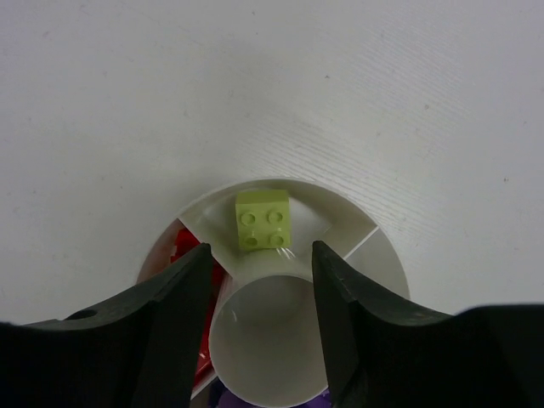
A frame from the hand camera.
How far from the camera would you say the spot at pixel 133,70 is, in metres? 0.253m.
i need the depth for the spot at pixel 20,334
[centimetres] 4.1cm.
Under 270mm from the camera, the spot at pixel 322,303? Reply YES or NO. YES.
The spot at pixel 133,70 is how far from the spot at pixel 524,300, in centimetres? 37.2cm.
